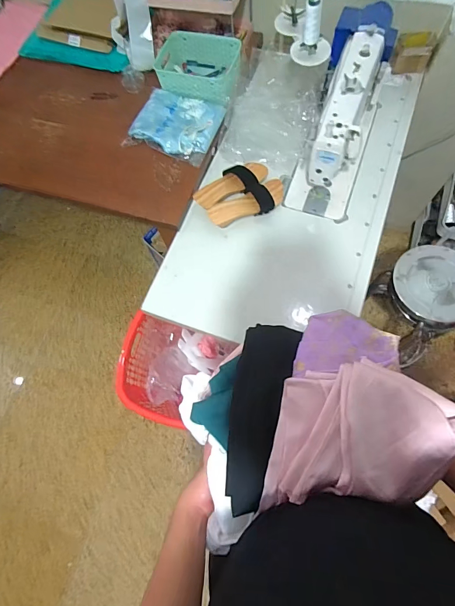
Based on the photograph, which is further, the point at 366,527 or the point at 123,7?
the point at 123,7

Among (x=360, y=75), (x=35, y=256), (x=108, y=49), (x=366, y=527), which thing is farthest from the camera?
(x=35, y=256)

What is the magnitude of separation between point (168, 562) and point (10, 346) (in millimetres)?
1616

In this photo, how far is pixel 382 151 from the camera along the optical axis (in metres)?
0.991

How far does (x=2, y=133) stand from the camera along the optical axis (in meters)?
1.124

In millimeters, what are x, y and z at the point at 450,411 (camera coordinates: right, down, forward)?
(287, 140, 427)

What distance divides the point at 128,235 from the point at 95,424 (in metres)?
0.980

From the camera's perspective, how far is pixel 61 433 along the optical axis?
1500mm

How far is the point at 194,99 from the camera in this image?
1042 mm

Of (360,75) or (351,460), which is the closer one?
(351,460)

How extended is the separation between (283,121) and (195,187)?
0.353 m

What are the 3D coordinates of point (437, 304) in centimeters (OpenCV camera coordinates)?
(66.2, 0.5, 104.3)

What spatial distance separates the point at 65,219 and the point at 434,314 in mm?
1867

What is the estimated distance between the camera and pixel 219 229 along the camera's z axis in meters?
0.956

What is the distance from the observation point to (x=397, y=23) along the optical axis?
104.2 cm

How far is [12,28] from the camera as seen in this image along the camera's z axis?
1.272 m

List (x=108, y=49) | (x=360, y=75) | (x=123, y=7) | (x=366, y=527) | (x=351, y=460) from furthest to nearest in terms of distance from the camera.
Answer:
(x=108, y=49) → (x=123, y=7) → (x=360, y=75) → (x=366, y=527) → (x=351, y=460)

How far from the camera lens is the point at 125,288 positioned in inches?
68.58

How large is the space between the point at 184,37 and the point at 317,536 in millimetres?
1375

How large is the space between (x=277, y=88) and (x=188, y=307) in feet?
2.591

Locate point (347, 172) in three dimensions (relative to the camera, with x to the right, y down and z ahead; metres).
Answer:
(0.355, -0.388, 0.980)

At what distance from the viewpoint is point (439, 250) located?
102.9 centimetres

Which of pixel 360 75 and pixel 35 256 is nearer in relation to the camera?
pixel 360 75
